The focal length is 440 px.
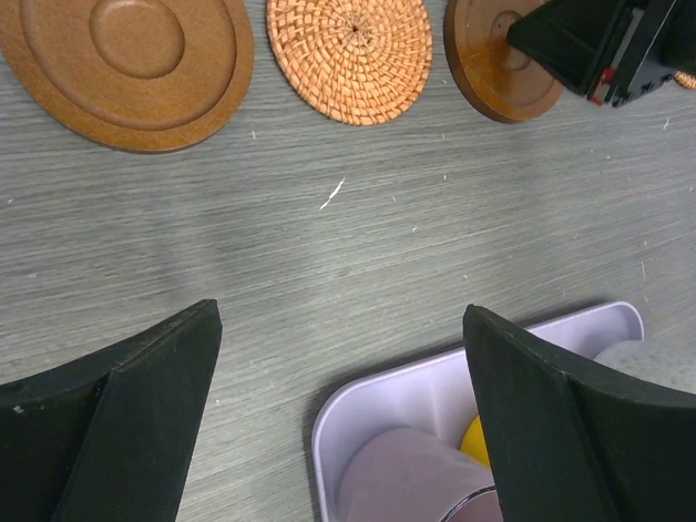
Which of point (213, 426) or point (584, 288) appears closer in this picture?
point (213, 426)

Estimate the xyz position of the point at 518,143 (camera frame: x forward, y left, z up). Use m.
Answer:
(0.319, -0.125, 0.086)

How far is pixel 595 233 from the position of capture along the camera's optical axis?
36.1 cm

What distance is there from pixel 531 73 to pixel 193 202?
9.83 inches

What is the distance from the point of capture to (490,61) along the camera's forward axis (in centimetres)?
29.3

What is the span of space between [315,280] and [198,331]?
131 mm

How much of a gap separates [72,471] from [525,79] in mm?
335

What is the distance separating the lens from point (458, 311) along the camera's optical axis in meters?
0.303

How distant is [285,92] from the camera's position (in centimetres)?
24.3

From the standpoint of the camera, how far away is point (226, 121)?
8.66 inches

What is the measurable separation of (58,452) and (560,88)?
362 mm

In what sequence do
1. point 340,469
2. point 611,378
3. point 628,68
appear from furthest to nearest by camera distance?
point 340,469, point 628,68, point 611,378

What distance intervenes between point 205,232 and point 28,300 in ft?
0.279

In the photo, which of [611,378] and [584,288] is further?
[584,288]

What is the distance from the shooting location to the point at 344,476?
0.260m

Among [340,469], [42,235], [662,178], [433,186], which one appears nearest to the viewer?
[42,235]

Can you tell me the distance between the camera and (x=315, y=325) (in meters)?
0.257

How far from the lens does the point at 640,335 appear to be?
373 millimetres

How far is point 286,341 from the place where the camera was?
250mm

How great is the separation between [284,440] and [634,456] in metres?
0.219

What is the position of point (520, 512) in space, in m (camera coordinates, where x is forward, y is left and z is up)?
(0.101, -0.041, -0.060)

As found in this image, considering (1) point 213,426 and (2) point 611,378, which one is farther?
(1) point 213,426

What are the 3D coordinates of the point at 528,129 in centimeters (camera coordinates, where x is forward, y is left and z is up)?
(32.3, -13.4, 9.8)
